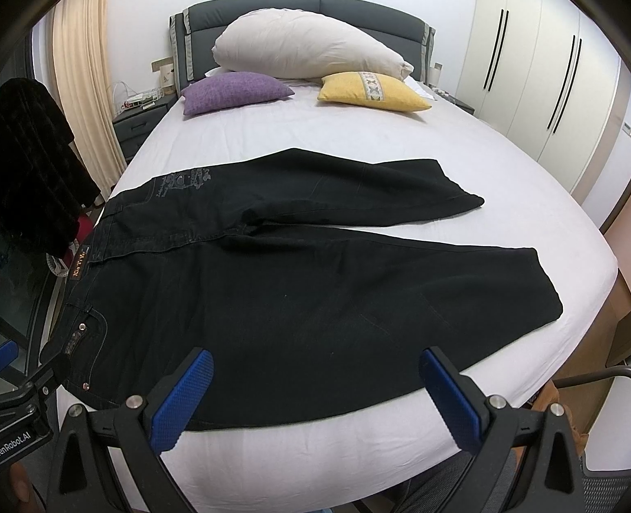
camera-nearest of the spot at (x=276, y=66) and the yellow cushion located at (x=373, y=91): The yellow cushion located at (x=373, y=91)
the purple cushion located at (x=232, y=93) depth estimate: 752mm
the spot at (x=458, y=413) ↔ the purple cushion located at (x=232, y=93) distance: 1024mm
